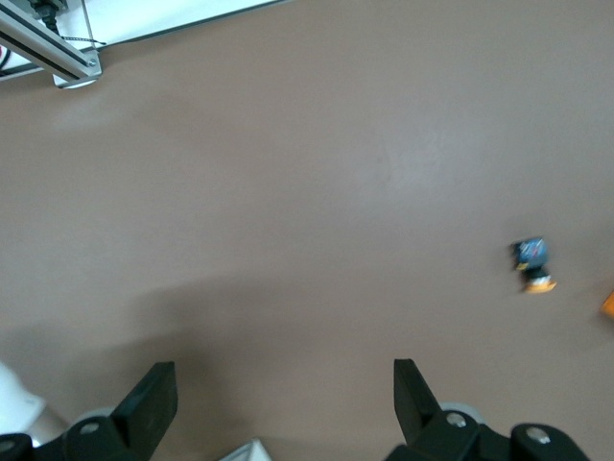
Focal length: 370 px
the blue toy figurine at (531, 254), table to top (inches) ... 1.1
